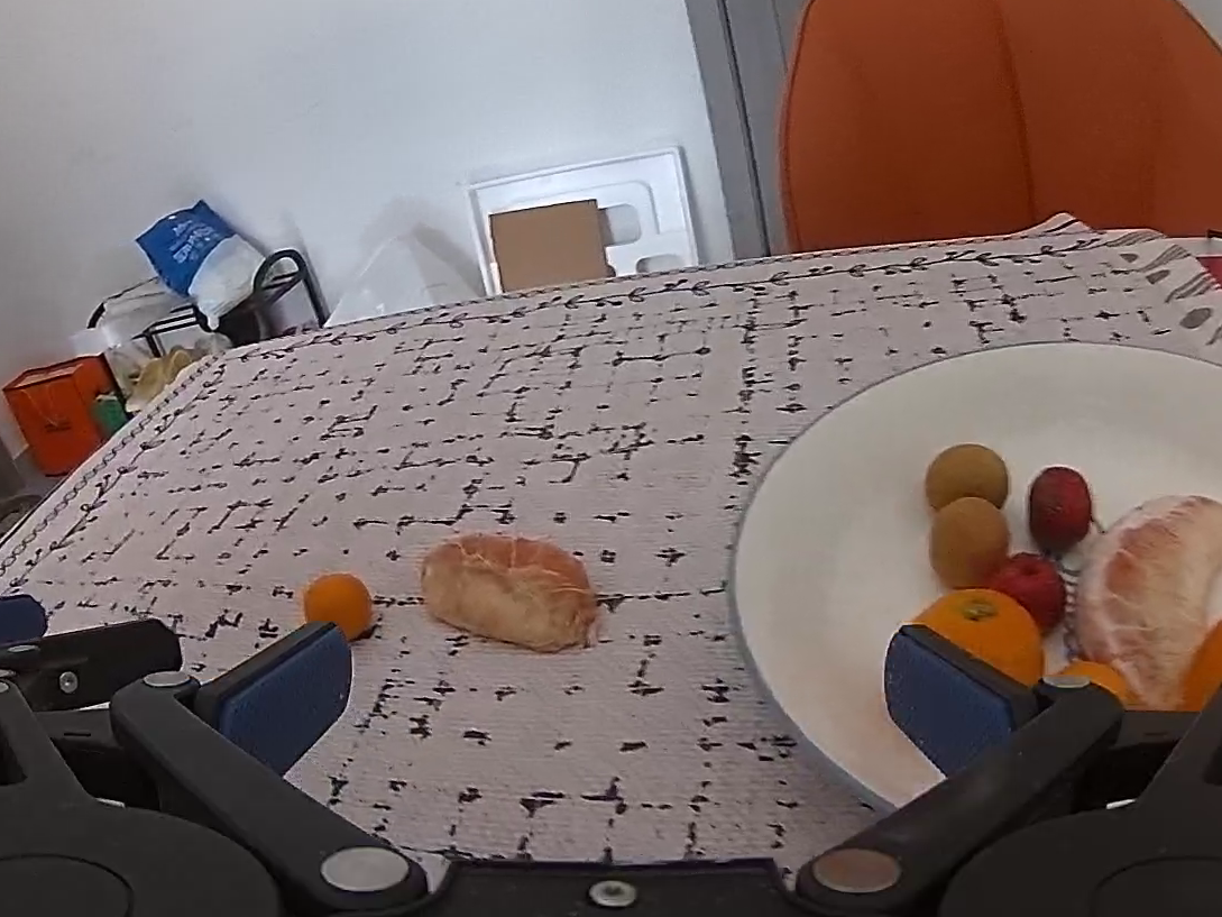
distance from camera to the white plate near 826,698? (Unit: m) 0.189
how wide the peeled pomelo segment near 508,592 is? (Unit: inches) 1.4
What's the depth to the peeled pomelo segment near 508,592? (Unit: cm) 26.9
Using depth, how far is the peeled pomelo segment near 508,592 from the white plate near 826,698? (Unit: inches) 4.6
